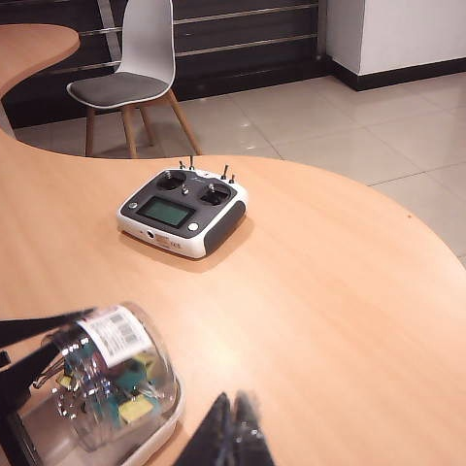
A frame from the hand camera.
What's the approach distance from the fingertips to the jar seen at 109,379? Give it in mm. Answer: ~159 mm.
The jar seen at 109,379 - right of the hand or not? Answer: No.
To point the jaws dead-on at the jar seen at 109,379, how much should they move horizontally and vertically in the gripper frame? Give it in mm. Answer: 114 mm to the left / 184 mm down.
